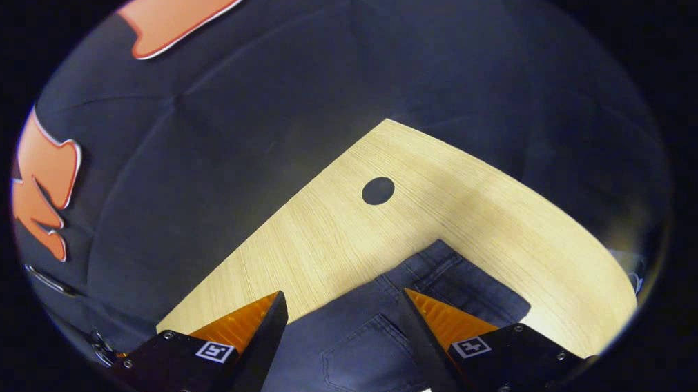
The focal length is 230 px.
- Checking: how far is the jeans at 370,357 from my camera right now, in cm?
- 18.8 centimetres
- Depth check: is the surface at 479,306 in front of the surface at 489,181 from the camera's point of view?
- yes
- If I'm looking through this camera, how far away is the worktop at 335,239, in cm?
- 33.7 centimetres
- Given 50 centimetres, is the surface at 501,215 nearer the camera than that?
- yes
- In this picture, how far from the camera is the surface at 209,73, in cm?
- 19.4 centimetres
